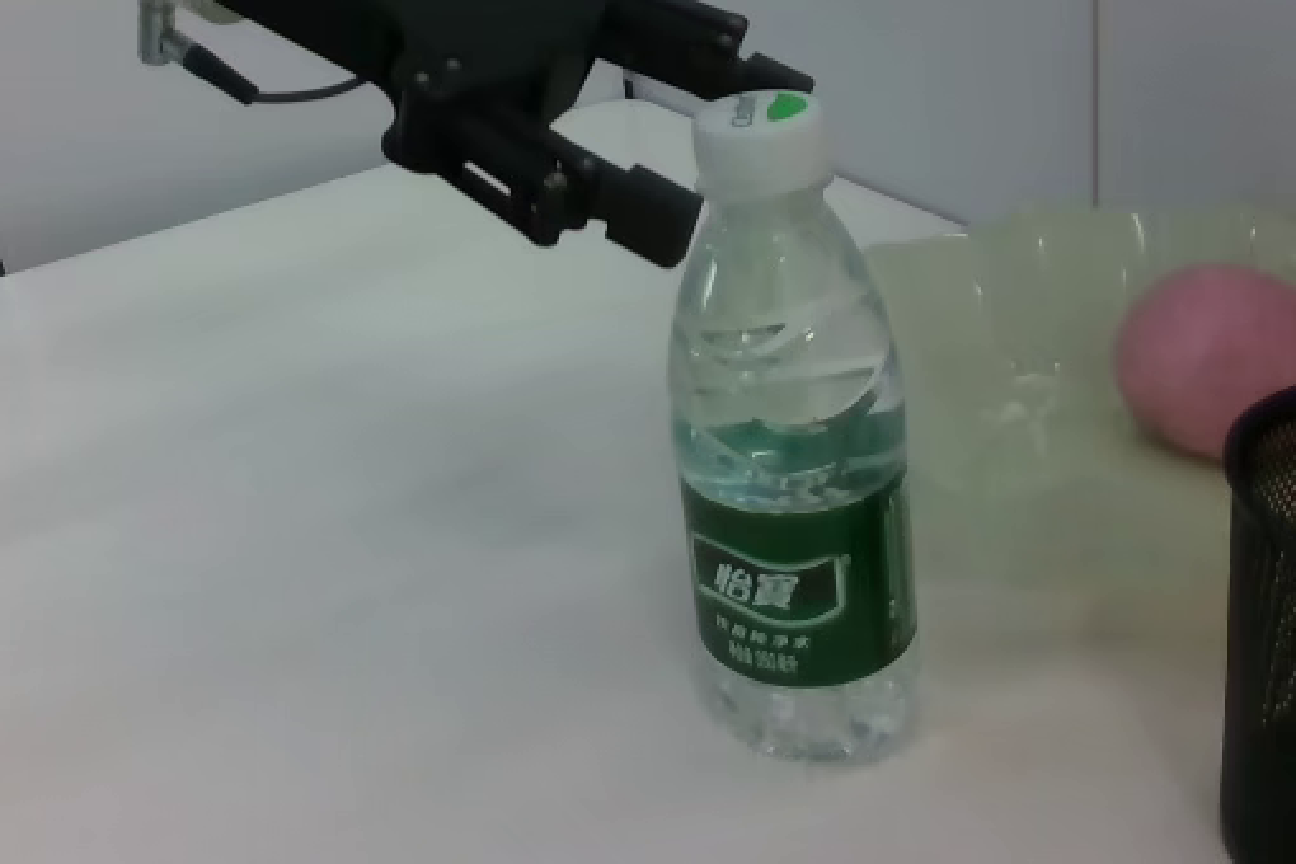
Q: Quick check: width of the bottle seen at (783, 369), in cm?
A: 6cm
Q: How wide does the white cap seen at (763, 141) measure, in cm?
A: 3cm
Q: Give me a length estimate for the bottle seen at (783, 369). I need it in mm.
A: 181mm
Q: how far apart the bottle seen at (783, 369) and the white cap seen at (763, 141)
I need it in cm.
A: 6cm
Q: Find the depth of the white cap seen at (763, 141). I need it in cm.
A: 36cm
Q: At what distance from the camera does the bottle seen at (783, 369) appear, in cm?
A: 38cm
